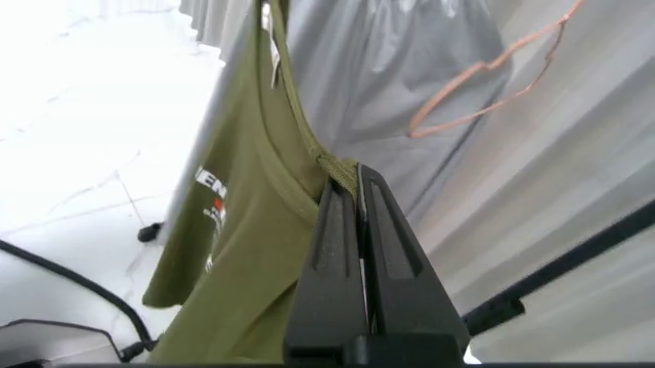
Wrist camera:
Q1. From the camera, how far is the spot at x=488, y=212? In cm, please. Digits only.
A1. 106.2

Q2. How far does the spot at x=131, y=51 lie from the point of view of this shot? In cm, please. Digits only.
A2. 168.1

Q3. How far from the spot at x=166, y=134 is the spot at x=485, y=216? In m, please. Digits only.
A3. 1.270

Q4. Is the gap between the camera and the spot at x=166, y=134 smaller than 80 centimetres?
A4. No

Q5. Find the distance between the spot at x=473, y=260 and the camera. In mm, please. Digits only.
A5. 1111

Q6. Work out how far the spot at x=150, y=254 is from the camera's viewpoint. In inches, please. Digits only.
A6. 41.5

